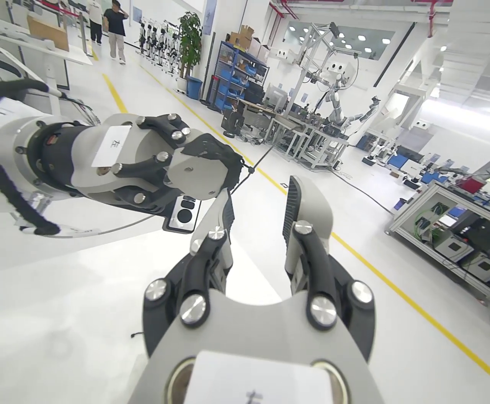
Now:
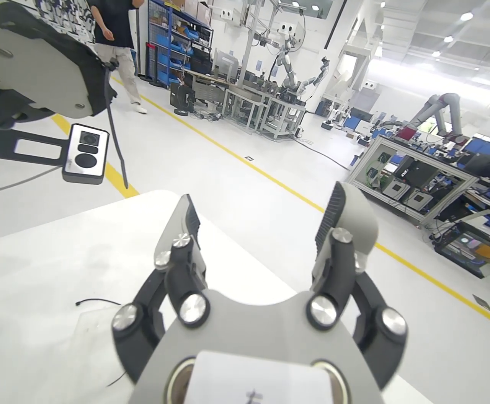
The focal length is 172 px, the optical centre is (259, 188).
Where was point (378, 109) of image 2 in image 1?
[430, 151]
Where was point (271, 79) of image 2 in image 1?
[316, 111]
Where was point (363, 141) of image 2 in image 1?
[411, 183]
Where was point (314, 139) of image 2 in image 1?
[353, 173]
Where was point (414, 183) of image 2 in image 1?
[479, 246]
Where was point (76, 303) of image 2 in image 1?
[131, 335]
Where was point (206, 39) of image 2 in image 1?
[262, 74]
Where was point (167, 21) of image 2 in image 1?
[232, 60]
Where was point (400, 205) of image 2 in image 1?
[458, 269]
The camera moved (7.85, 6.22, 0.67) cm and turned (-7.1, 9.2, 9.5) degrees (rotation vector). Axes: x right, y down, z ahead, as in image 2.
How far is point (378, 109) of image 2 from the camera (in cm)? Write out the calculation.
Same point in image 1: (430, 151)
Lens distortion: small
Corrected for the turn = (430, 151) rotated by (7.1, -9.2, -9.5) degrees = (379, 111)
Disparity in y = 111 - 109 = 2 px, too small to triangulate
Estimated depth ≈ 533.8 cm
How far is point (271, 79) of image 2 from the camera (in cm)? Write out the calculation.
Same point in image 1: (316, 111)
Lens distortion: small
Corrected for the turn = (316, 111) rotated by (7.1, -9.2, -9.5) degrees = (274, 80)
Disparity in x = 274 - 271 = 3 px, too small to triangulate
Estimated depth ≈ 435.0 cm
